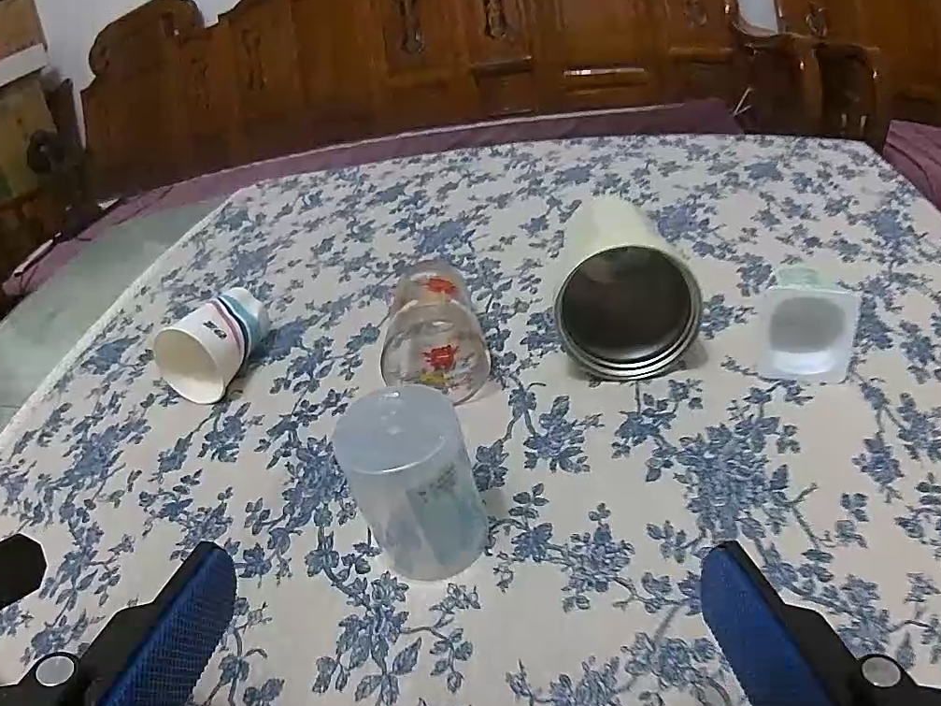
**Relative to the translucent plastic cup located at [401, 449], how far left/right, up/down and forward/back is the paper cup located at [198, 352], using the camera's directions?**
left: 0.173 meters, then up: 0.052 meters, then forward: 0.163 meters

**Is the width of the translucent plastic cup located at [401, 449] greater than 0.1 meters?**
no

